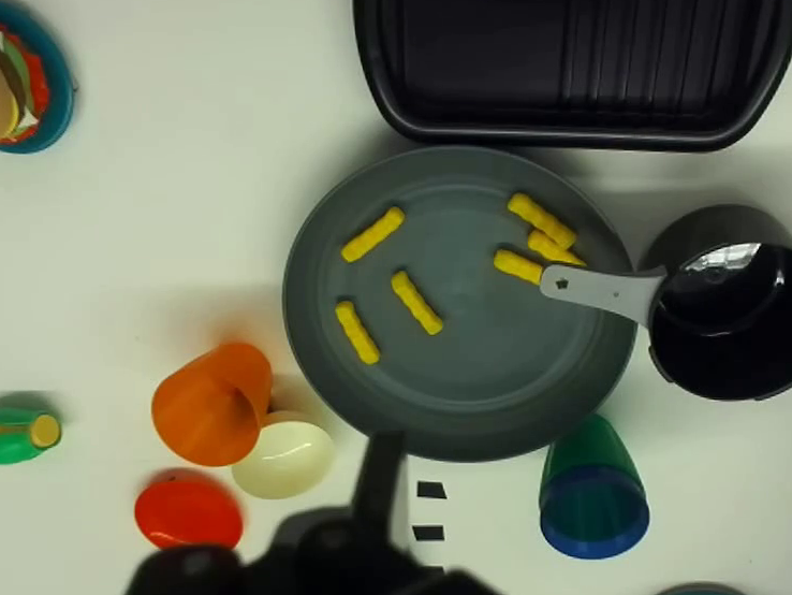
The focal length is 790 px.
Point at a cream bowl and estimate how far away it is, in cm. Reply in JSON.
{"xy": [284, 454], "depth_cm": 64.6}
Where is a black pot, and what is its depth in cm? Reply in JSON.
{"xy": [738, 310], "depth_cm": 55.8}
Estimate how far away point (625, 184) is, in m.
0.525
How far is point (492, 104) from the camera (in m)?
0.504
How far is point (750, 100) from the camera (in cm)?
47.0
